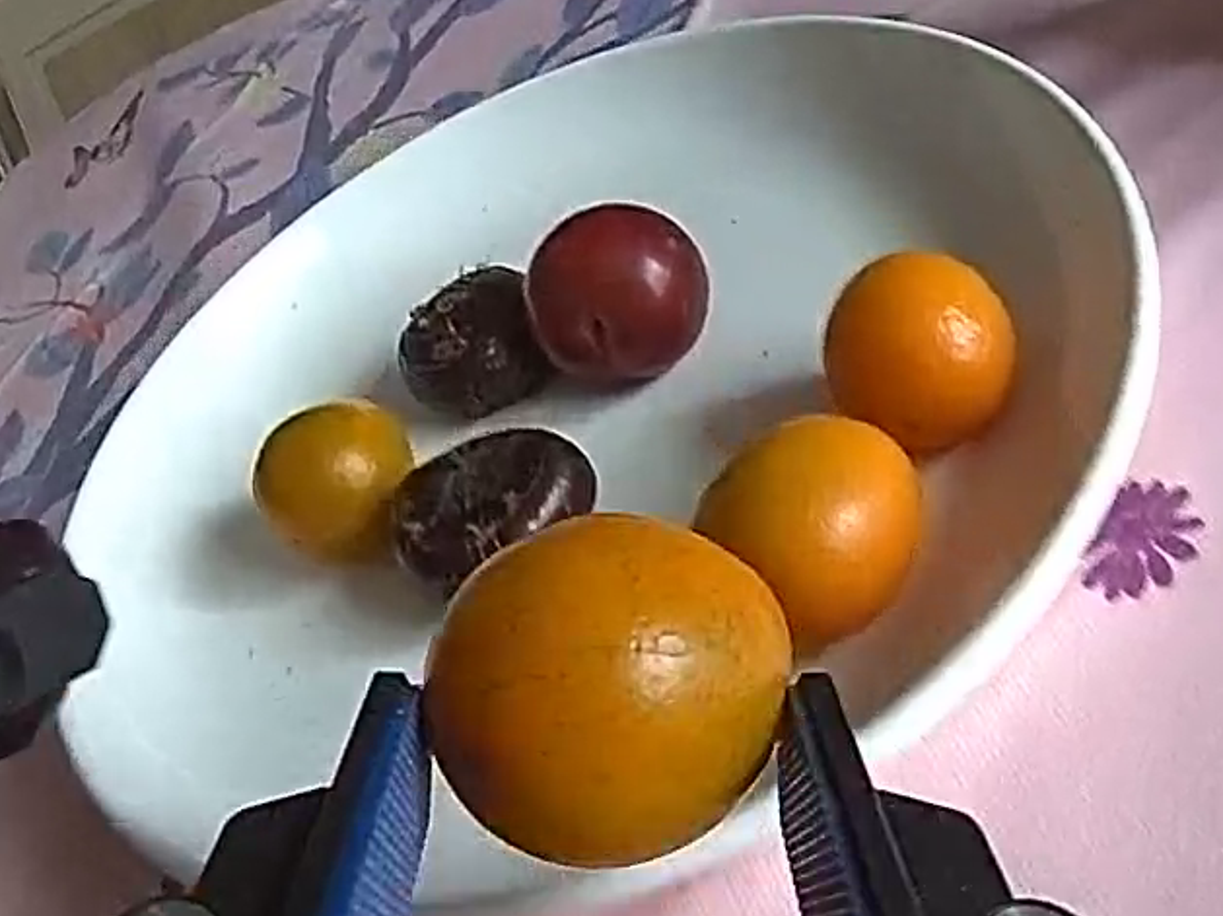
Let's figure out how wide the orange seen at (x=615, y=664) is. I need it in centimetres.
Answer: Something like 3.5cm.
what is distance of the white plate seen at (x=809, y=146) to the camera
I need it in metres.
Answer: Looks like 0.303m.
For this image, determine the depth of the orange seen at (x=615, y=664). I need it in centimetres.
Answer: I'd estimate 11.2cm.
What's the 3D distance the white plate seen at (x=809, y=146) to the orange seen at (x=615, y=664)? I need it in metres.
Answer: Straight line: 0.218m.
